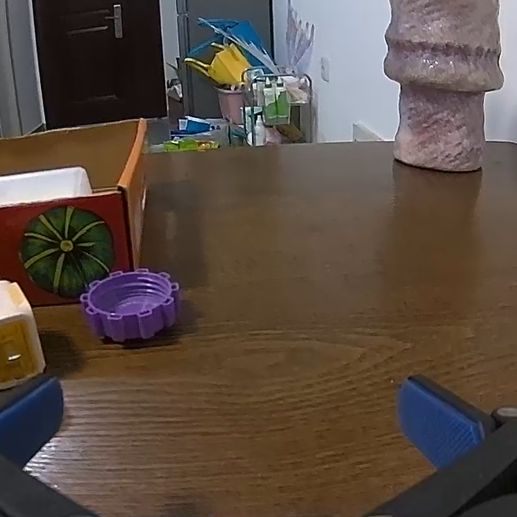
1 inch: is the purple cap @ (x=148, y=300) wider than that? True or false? true
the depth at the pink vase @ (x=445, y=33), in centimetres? I'd say 45.6 centimetres.
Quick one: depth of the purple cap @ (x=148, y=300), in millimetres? 289 millimetres, roughly.
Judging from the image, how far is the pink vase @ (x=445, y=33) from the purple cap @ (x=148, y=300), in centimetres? Around 39.9 centimetres.
